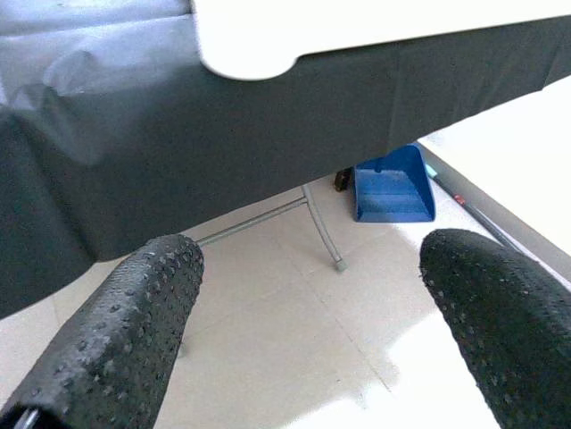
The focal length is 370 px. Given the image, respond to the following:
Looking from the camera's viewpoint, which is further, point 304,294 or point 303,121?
point 304,294

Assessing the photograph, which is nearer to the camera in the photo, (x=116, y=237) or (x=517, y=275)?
(x=517, y=275)

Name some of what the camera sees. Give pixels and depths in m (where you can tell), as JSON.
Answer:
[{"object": "blue dustpan", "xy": [393, 184]}, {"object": "metal table leg", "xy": [321, 227], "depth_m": 0.849}]

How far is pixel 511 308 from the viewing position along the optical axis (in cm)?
6.6

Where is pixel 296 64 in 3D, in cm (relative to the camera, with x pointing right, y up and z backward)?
(0.7, 10.7, -26.5)

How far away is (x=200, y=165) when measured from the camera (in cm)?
28.4

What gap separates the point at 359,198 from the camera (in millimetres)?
1009

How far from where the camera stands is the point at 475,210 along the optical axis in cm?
108.9

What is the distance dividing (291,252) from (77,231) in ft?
2.340

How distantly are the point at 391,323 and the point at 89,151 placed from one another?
0.812 m

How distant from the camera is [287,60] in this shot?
0.256 metres

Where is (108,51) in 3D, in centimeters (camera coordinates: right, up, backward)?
(-12.4, 11.0, -24.8)

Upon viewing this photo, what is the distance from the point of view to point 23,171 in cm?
22.4

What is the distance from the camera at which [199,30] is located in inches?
8.89

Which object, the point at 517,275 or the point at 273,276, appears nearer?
the point at 517,275

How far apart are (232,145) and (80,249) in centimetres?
15.0

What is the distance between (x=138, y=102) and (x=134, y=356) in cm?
20.5

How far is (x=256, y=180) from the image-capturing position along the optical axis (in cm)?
33.0
